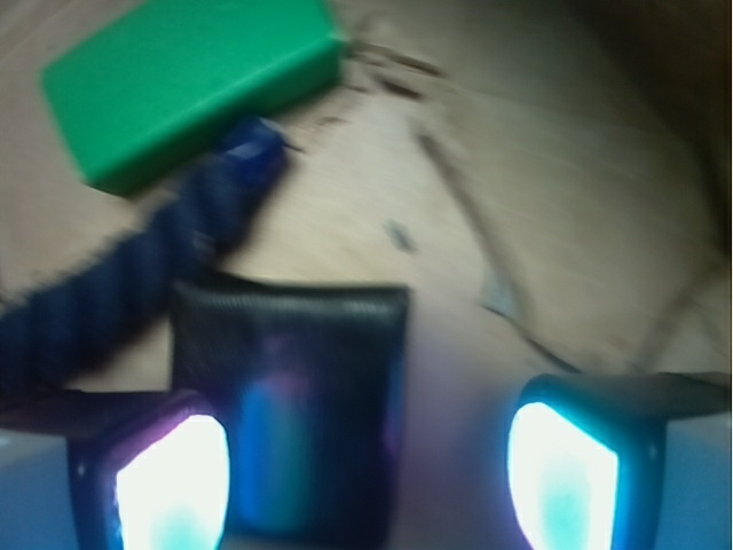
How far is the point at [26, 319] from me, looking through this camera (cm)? I'd say 7 cm.
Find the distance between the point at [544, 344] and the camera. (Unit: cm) That's 8 cm.
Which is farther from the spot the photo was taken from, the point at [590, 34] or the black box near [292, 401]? The farther one is the point at [590, 34].
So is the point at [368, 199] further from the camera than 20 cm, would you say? no
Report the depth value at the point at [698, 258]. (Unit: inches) That's 3 in.
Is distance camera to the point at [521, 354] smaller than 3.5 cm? no
